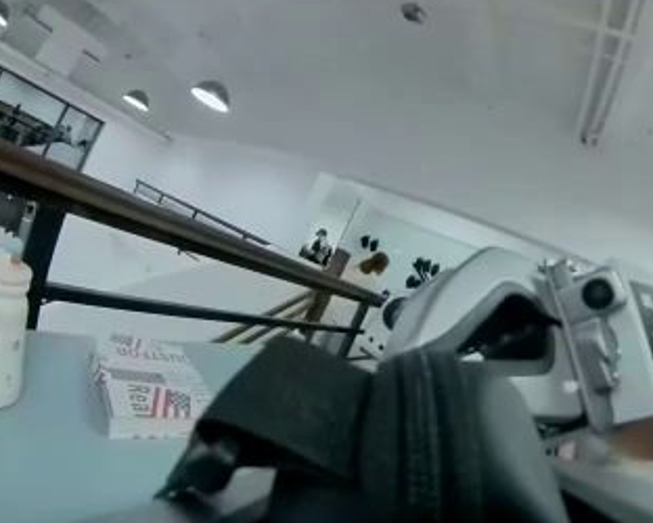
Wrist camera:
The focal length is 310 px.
> Estimate depth: the point at (x=160, y=224).
0.74 m
> What's nearer the camera in this picture, the point at (x=245, y=193) or the point at (x=413, y=30)?
The point at (x=413, y=30)
> How far is the point at (x=174, y=229) from where the picture was taken?
0.78 m
> What distance separates the point at (x=637, y=174) from the camera?
2.28 m
> distance the point at (x=507, y=132) and the point at (x=413, y=30)
1.57 m
> Find the distance between the point at (x=245, y=193) and the point at (x=637, y=174).
5.61 m
